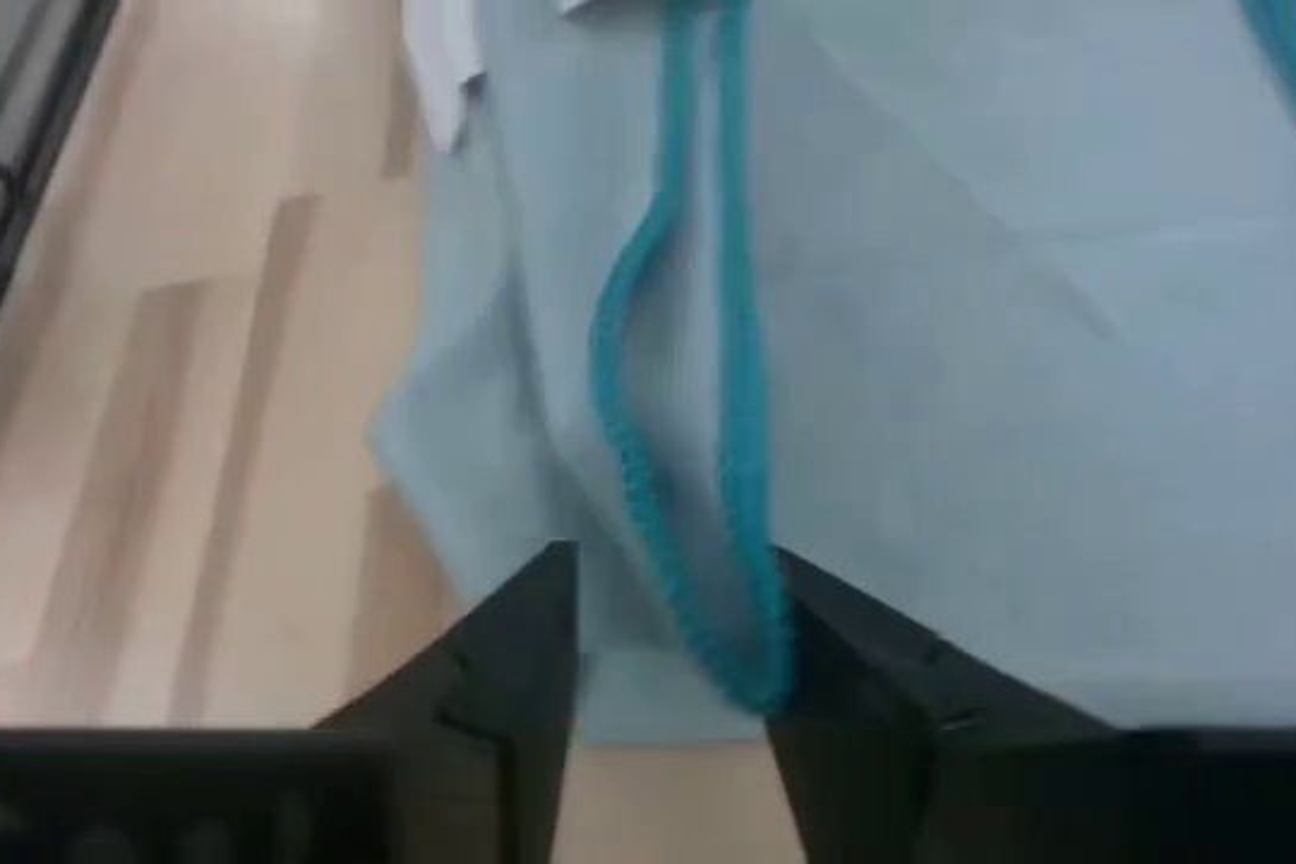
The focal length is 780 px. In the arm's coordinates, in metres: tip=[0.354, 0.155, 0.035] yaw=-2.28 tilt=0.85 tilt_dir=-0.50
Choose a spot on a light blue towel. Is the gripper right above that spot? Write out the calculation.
Light blue towel: pixel (1054, 231)
Spot straight below the gripper: (695, 638)
Error right in the image ~ 0.084 m
Error up in the image ~ 0.086 m
Image right, in the arm's axes = (cos(yaw), sin(yaw)) = (cos(-2.28), sin(-2.28)) = (-0.651, -0.759)
Image up, in the arm's axes = (-sin(yaw), cos(yaw)) = (0.759, -0.651)
Move = error right * image right + error up * image up = 0.084 * (-0.651, -0.759) + 0.086 * (0.759, -0.651) = (0.011, -0.120) m
Goal = tip + move = (0.354, 0.155) + (0.011, -0.120) = (0.365, 0.035) m
Length of the move = sqrt(0.011**2 + (-0.120)**2) = 0.121 m
Lined up (within 0.02 m)? 0.121 >= 0.02, so no
